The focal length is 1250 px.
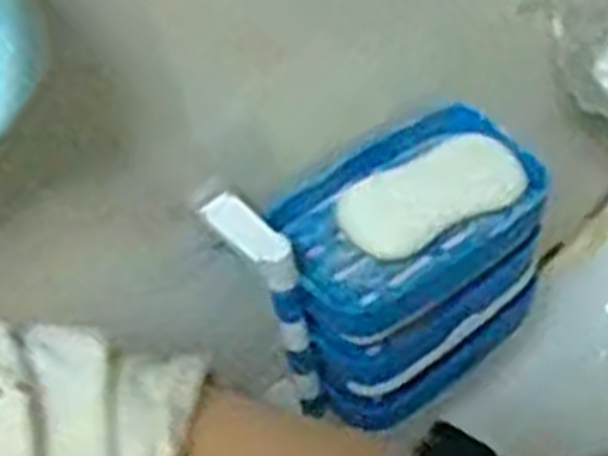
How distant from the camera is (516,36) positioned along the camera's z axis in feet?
2.00

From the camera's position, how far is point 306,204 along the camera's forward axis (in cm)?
57.3

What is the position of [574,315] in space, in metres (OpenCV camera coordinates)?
(0.176, 0.056, 0.797)

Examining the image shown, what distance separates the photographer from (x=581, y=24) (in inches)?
22.78

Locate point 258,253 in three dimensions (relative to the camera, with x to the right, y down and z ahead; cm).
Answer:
(-1.7, 1.1, 50.7)

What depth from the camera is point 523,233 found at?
0.58 m

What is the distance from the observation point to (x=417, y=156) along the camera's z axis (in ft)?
1.92

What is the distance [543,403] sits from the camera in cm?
80.0

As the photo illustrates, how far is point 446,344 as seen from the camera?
1.965 ft

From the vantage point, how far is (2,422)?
29.9 centimetres

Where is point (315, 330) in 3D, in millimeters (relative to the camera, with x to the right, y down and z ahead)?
(6, 46, 562)

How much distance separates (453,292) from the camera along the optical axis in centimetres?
57.5
